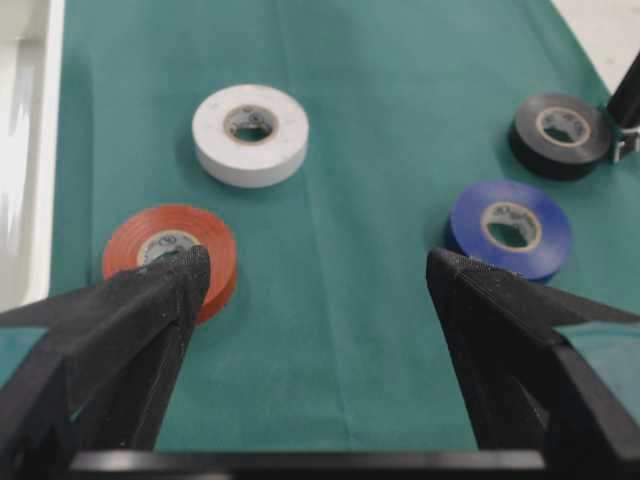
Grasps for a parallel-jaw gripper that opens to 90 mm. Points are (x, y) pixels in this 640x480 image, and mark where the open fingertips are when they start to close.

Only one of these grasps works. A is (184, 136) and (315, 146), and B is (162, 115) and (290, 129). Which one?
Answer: A

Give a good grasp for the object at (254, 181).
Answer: [[183, 139], [316, 142]]

